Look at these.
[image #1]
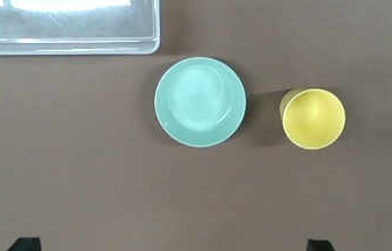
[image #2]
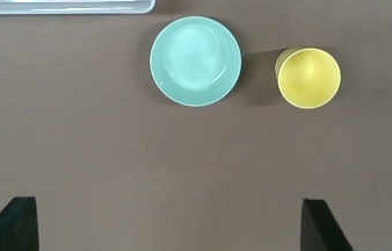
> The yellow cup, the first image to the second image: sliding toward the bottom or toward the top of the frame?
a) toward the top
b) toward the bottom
a
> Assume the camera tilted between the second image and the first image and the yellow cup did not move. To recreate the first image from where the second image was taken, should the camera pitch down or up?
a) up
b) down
a
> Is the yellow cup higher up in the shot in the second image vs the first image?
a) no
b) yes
b
